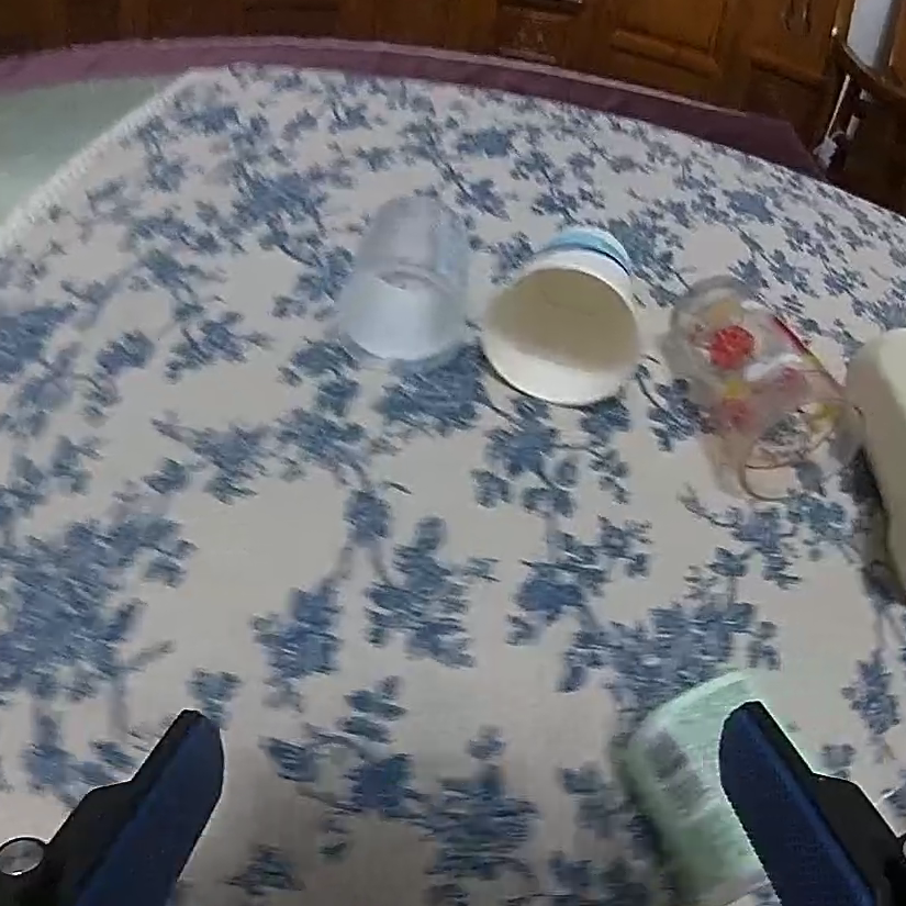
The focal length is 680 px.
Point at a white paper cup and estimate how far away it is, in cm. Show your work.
Location: (562, 331)
Endpoints: (520, 272), (632, 375)
Span in pixels = √((632 − 520)² + (375 − 272)²) = 152 px
True span ≈ 6.7 cm
Distance = focal length × true span / span in pixels = 680 × 6.7 / 152 = 30.0 cm
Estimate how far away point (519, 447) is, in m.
0.291
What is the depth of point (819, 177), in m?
0.904
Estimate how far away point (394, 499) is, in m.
0.265
